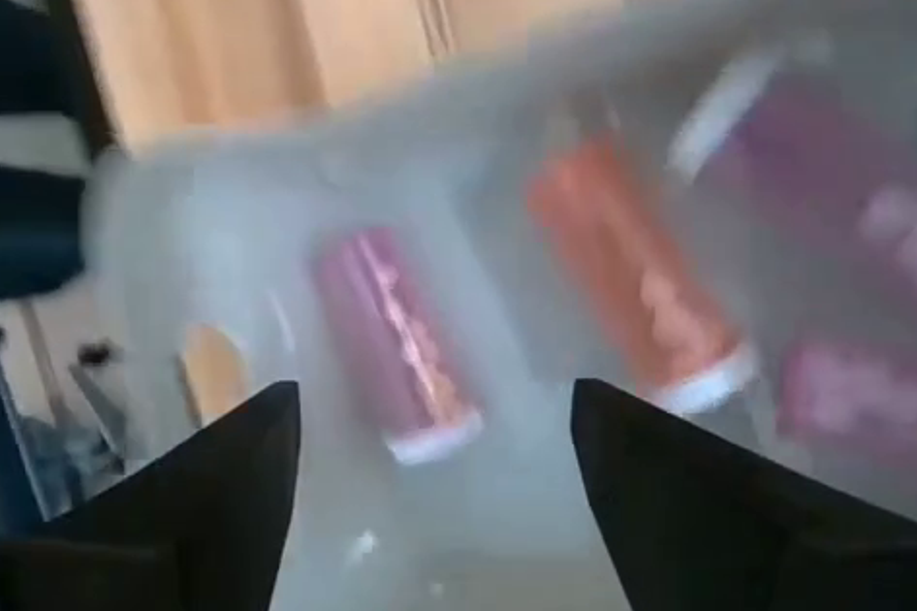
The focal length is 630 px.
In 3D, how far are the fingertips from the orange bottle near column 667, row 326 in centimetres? 7.4 cm.
